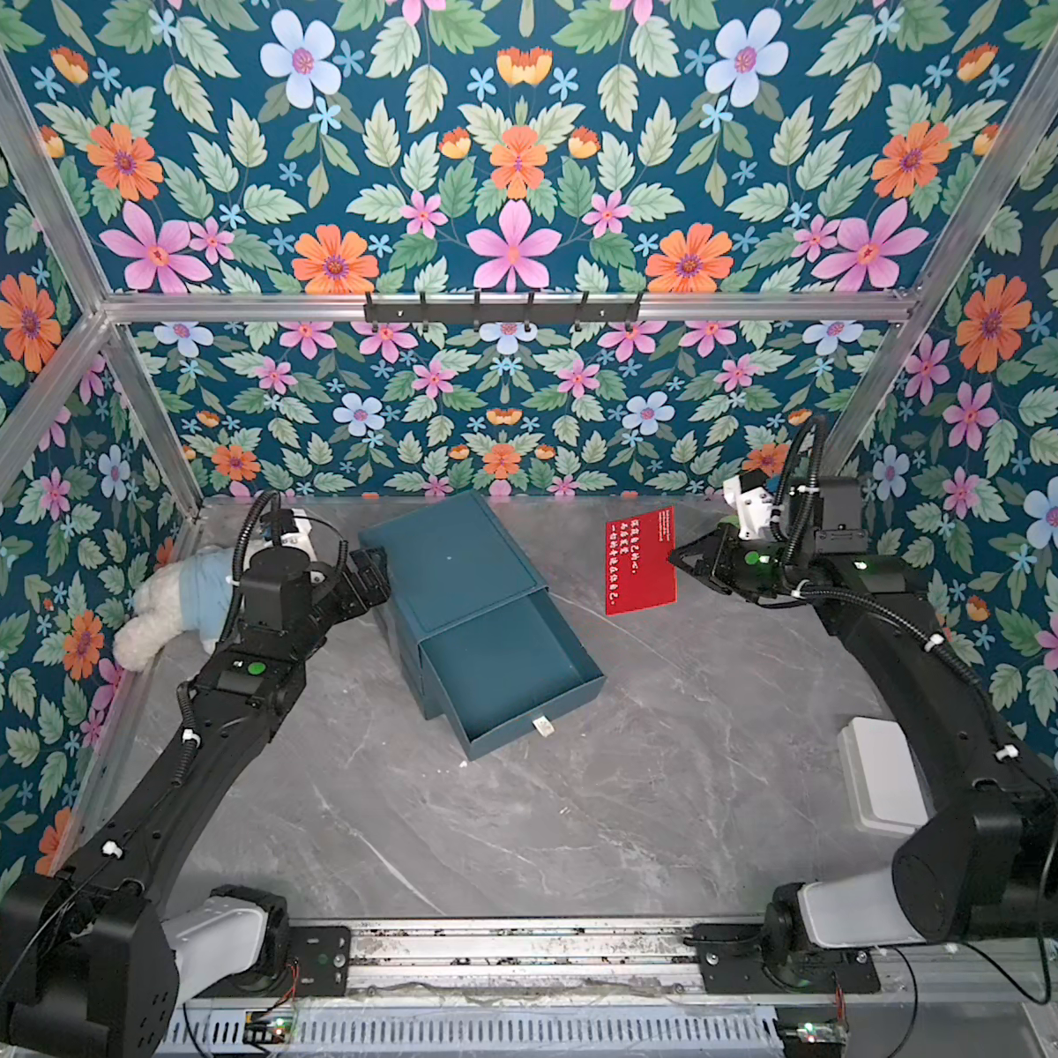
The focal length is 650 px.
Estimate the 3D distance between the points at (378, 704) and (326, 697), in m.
0.08
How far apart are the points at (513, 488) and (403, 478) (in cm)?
21.2
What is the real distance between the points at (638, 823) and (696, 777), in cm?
11.1
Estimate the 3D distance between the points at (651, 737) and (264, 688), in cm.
59.2
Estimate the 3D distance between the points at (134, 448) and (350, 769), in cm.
64.8
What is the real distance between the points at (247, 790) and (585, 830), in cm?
46.2
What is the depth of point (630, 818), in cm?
86.1
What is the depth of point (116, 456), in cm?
104.1
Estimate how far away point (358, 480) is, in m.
1.23
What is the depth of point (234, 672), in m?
0.58
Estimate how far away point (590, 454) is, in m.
1.19
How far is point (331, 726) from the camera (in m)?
0.94
